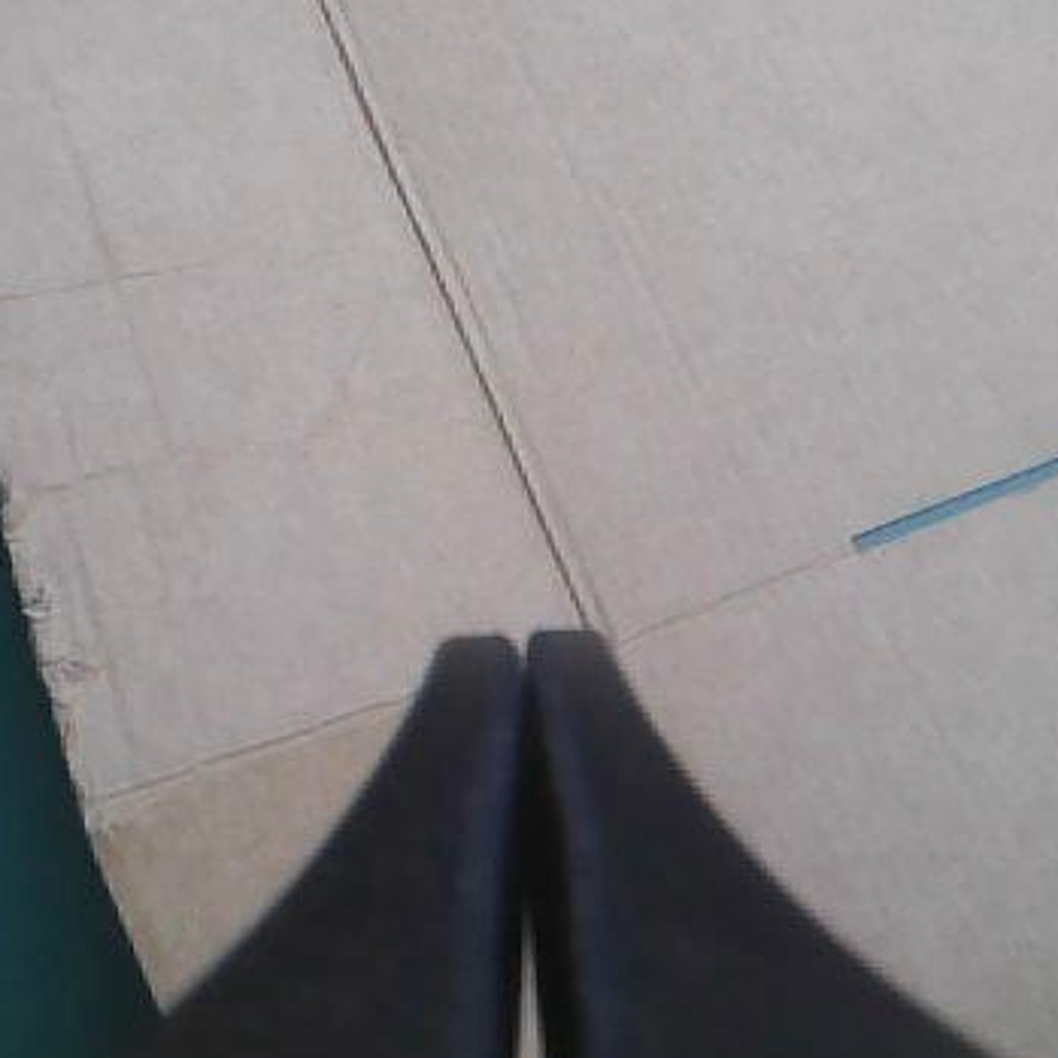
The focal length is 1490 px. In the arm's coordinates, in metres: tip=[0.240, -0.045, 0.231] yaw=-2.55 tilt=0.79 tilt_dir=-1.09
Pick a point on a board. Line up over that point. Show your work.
Board: at (768, 153)
Where the gripper would land: (431, 897)
Gap right in the image ≈ 0.076 m
Gap up in the image ≈ 0.156 m
Image right, in the arm's axes = (cos(yaw), sin(yaw)) = (cos(-2.55), sin(-2.55)) = (-0.830, -0.558)
Image up, in the arm's axes = (-sin(yaw), cos(yaw)) = (0.558, -0.830)
Move = gap right * image right + gap up * image up = 0.076 * (-0.830, -0.558) + 0.156 * (0.558, -0.830) = (0.024, -0.172) m
Target = tip + move = (0.240, -0.045) + (0.024, -0.172) = (0.264, -0.217) m
Length of the move = sqrt(0.024^2 + (-0.172)^2) = 0.174 m
Lined up before moving (within 0.02 m)? 0.174 >= 0.02, so no
